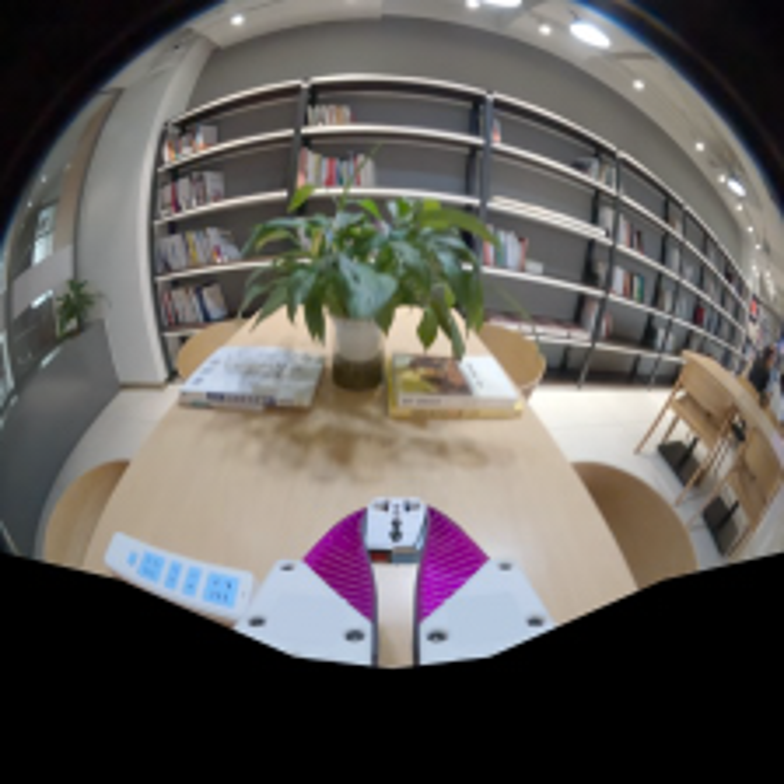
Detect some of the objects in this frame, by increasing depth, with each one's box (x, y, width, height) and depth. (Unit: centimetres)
white power strip: [234, 560, 144, 105]; 6.9 cm
white power strip: [416, 560, 137, 105]; 7.0 cm
wooden table: [84, 315, 550, 350]; 33.2 cm
book: [178, 346, 148, 64]; 49.9 cm
book: [388, 354, 134, 62]; 50.3 cm
wooden chair: [178, 318, 67, 64]; 78.7 cm
wooden chair: [480, 326, 66, 73]; 90.2 cm
book: [200, 284, 28, 38]; 174.8 cm

